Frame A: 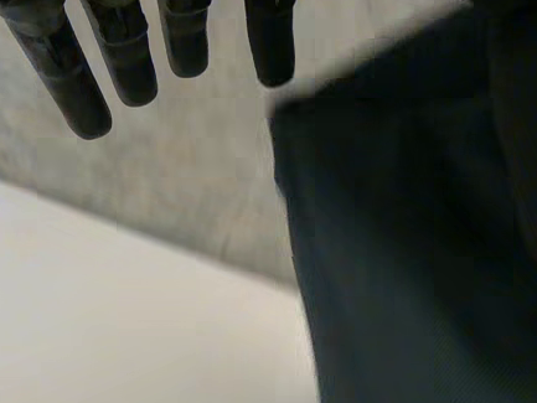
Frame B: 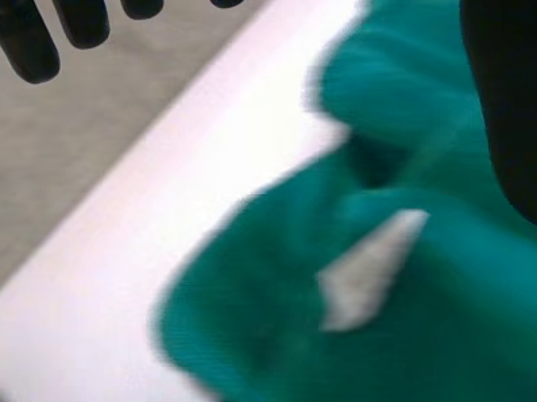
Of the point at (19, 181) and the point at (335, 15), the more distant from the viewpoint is the point at (19, 181).
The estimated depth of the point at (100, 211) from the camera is 630 millimetres.
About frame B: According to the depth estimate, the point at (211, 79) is 690 millimetres from the camera.
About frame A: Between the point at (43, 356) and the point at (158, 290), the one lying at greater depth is the point at (158, 290).
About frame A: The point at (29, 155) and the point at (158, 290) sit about 221 millimetres from each other.
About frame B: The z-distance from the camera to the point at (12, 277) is 668 millimetres.
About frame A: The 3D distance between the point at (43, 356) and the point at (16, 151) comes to 261 millimetres.
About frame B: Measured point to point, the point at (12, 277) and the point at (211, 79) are 364 millimetres apart.
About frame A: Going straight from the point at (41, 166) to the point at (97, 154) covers 68 millimetres.
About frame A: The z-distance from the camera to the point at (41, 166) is 586 millimetres.
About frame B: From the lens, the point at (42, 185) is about 669 millimetres away.
